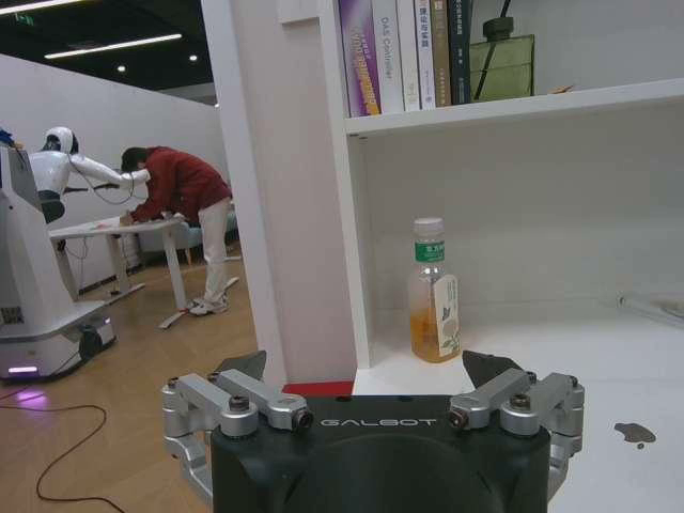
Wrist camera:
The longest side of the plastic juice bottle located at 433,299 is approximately 205 millimeters.
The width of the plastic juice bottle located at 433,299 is 66 millimeters.
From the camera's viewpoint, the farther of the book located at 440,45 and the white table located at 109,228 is the white table.
